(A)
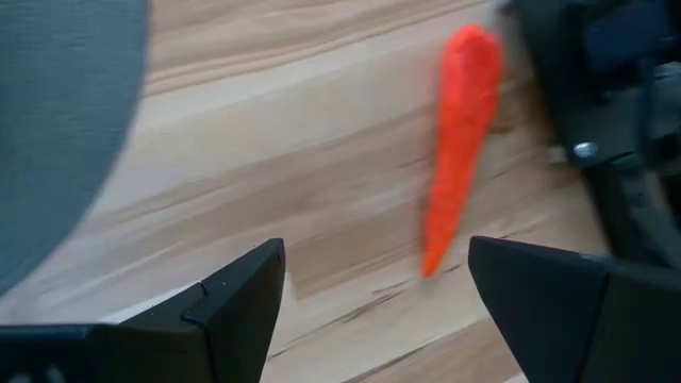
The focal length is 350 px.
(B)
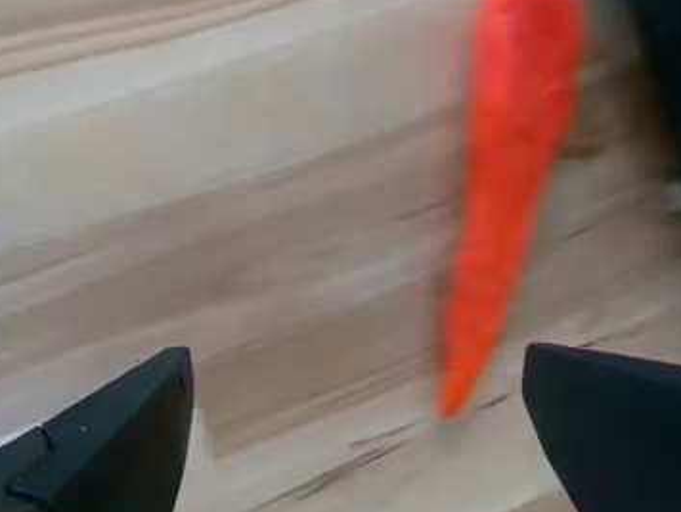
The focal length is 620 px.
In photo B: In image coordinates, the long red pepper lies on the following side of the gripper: right.
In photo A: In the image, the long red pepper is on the right.
